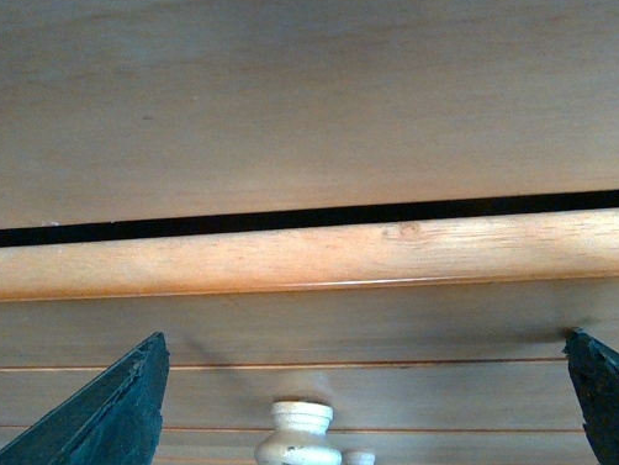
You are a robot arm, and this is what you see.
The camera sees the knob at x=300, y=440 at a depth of 5 in.
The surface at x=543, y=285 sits 3 in from the camera.
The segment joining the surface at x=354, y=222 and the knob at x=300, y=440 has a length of 3 in.
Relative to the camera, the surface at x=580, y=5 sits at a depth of 2 in.
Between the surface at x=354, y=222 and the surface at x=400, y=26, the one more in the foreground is the surface at x=400, y=26.
